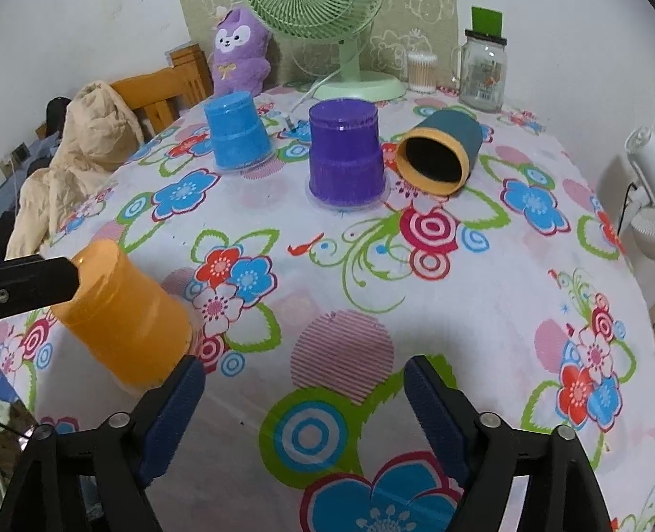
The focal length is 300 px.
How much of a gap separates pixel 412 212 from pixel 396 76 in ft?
1.511

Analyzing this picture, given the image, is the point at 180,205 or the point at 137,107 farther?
the point at 137,107

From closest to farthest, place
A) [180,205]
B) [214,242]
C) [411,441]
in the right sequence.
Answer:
[411,441] < [214,242] < [180,205]

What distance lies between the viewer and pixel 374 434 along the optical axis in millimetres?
133

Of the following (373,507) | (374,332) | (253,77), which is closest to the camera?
(373,507)

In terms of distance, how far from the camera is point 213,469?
12.2 cm

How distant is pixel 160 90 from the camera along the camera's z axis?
588 mm

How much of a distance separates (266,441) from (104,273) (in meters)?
0.119

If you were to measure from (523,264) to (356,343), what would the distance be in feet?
0.483

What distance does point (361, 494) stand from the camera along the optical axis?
0.112 m

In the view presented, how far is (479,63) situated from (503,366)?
46.1cm

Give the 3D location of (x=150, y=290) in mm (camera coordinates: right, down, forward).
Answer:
(-96, 12, 140)

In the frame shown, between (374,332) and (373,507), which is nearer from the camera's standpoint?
(373,507)

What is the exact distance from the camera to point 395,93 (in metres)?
0.441

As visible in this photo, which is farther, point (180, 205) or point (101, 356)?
point (180, 205)

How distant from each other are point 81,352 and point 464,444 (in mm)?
263

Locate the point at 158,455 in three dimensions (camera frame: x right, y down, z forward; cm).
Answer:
(-4.7, 5.3, 6.0)

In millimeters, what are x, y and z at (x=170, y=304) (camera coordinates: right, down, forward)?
(-92, 22, 155)

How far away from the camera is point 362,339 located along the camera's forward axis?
0.170m

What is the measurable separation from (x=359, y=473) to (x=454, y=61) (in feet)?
2.194

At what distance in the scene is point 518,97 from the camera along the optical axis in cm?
46.2

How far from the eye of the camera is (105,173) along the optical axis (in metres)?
0.617

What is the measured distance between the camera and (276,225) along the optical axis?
24.3 cm
